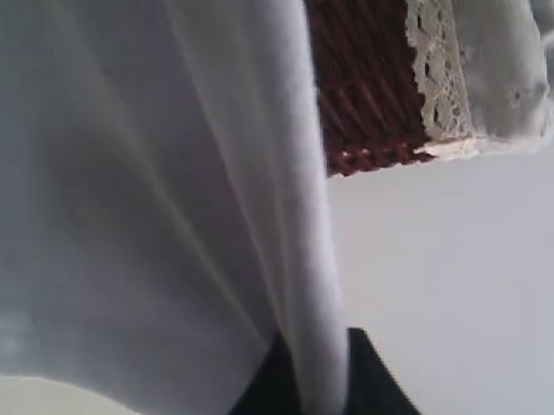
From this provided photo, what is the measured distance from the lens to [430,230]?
647 millimetres

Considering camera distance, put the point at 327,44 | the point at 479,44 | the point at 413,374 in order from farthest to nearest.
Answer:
the point at 413,374 > the point at 327,44 > the point at 479,44

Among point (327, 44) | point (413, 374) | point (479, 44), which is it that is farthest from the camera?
point (413, 374)

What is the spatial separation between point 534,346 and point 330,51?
445mm

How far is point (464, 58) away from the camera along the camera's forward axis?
0.301 meters

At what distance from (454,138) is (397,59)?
0.051m

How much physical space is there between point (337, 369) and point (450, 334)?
0.616 meters

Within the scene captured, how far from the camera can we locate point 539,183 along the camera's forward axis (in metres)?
0.575

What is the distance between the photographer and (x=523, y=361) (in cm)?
64.7

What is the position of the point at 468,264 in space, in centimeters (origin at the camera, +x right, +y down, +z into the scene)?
(20.2, 6.0, 63.9)

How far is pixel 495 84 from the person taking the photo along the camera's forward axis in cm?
29.6

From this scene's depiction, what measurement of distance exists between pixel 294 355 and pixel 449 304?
597 millimetres

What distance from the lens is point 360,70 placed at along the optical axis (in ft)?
1.101

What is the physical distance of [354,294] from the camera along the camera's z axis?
28.34 inches

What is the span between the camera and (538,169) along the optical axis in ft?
1.875

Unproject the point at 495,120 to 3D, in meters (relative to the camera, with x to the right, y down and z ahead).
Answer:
(0.109, -0.043, 0.302)

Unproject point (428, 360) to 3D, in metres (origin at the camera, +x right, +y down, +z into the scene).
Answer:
(0.174, 0.176, 0.701)

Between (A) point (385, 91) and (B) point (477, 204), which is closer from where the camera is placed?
(A) point (385, 91)

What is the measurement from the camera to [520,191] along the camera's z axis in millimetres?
587

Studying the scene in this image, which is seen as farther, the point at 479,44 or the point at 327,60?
the point at 327,60

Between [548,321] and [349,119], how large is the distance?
39.4cm

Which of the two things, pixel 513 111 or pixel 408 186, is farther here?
pixel 408 186

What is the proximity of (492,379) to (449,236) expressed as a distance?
171 millimetres
